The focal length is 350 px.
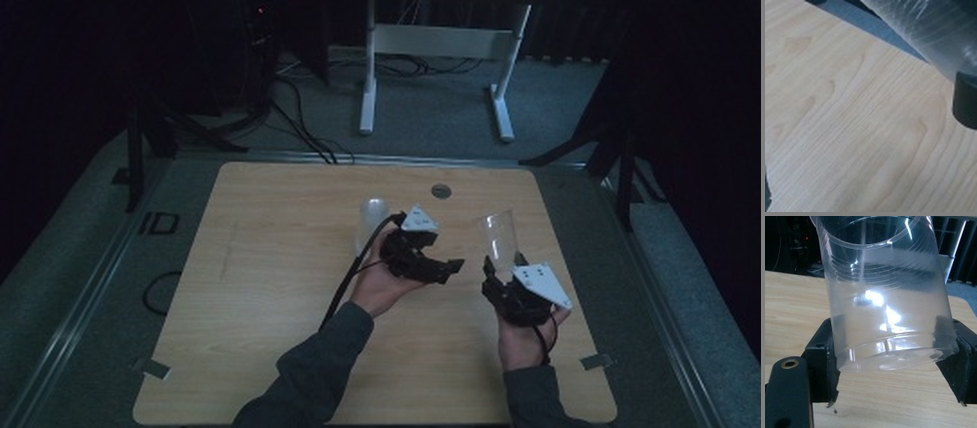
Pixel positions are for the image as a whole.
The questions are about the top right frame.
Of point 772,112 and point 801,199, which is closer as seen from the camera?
point 801,199

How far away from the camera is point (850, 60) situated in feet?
1.302

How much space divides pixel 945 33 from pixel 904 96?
234 millimetres

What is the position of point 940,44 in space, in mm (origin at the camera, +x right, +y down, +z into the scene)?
(27, -24, 143)

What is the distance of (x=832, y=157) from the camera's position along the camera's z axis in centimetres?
29.4

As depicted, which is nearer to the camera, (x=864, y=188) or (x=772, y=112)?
(x=864, y=188)

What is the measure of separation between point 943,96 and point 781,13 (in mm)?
219

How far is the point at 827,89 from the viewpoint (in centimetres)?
35.4

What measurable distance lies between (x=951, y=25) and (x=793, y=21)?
32.2 cm

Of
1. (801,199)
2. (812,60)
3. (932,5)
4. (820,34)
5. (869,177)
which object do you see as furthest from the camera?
(820,34)

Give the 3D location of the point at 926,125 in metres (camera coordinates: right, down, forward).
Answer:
(0.053, 0.020, 0.348)

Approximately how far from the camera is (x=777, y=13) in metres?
0.433

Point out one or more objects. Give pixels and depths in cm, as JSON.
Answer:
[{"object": "held cup", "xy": [967, 10], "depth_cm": 13.5}]

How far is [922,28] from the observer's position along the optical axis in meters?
0.137

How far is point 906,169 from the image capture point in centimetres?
30.3

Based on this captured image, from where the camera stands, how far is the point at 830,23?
0.442 m

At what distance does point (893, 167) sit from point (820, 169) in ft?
0.207

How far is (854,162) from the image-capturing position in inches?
11.64
